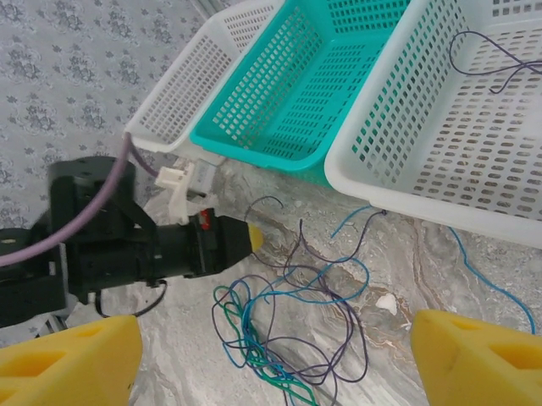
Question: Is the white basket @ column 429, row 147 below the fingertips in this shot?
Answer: No.

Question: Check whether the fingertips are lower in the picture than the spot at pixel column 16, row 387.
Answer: No.

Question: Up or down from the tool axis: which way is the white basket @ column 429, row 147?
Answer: Down.

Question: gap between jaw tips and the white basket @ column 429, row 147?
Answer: Approximately 34.4 cm.

